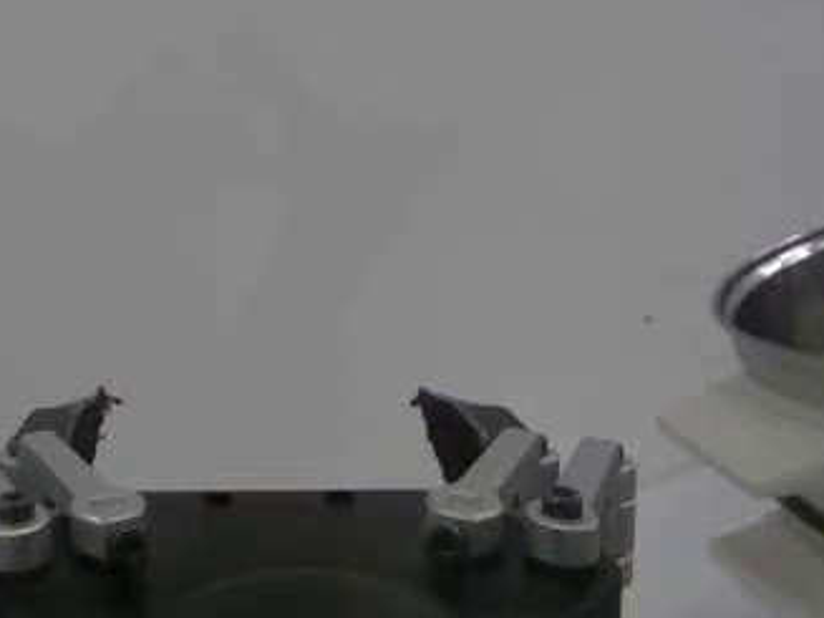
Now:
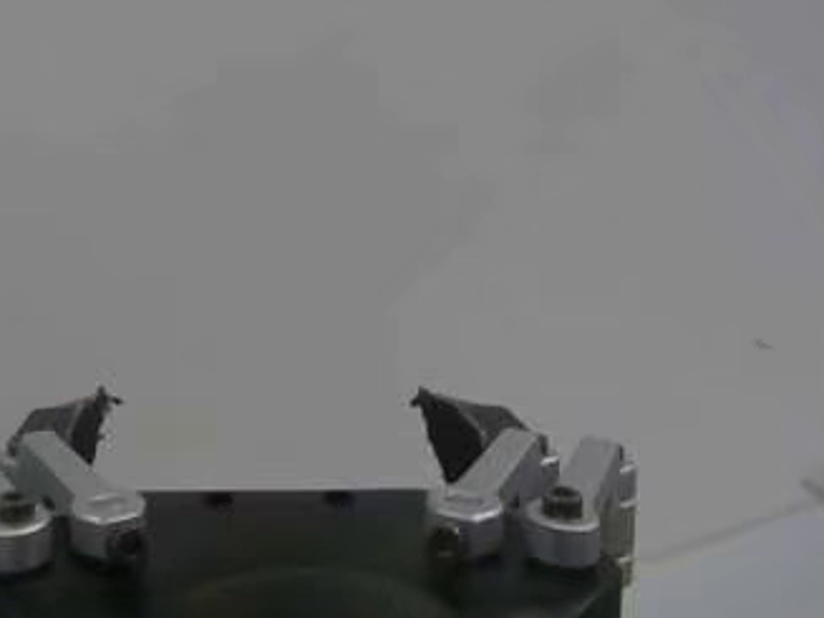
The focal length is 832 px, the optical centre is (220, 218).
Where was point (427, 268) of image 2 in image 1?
[341, 241]
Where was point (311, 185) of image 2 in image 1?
[231, 158]
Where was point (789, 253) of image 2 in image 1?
[677, 232]
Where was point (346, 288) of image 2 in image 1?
[264, 259]
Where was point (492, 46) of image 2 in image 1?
[407, 28]
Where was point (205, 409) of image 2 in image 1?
[125, 375]
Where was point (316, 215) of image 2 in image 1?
[236, 187]
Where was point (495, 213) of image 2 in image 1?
[407, 188]
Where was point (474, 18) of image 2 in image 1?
[391, 1]
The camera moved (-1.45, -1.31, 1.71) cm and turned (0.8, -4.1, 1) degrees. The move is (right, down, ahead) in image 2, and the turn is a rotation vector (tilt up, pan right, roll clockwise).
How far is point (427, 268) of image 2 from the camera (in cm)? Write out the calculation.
Same point in image 1: (341, 241)
Lens distortion: small
Without the rotation = (341, 241) rotated by (-0.8, 4.1, -1) degrees = (403, 250)
Parallax in x = 403 - 427 = -24 px
Pixels from centre = 403 - 220 = 183 px
Depth = (focal length * move right - pixels from centre * move ahead) / parallax = (832 * (-1.45) - 183 * 1.71) / (-24) = (-1206.4 - 312.93) / (-24) = -1519.33 / (-24) = 63.3 cm
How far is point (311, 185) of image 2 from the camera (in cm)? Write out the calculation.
Same point in image 1: (231, 158)
Lens distortion: small
Without the rotation = (231, 158) rotated by (-0.8, 4.1, -1) degrees = (290, 169)
Parallax in x = 290 - 311 = -21 px
Pixels from centre = 290 - 220 = 70 px
Depth = (focal length * move right - pixels from centre * move ahead) / parallax = (832 * (-1.45) - 70 * 1.71) / (-21) = (-1206.4 - 119.7) / (-21) = -1326.1 / (-21) = 63.1 cm
